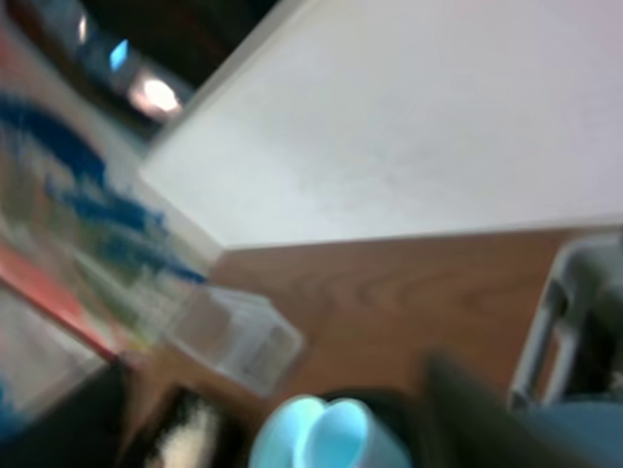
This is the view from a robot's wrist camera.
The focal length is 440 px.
Prompt: how much further forward from the jaw tips to the light-blue cup at pixel (366, 447)
Response: Approx. 18.5 cm

Prompt: Say whether the light-blue cup at pixel (366, 447) is left of the gripper.
Response: Nope

Prompt: Vertically, in the gripper's view, how far is the light-blue cup at pixel (366, 447) from the jaws' center line?
Response: Down 25.5 cm

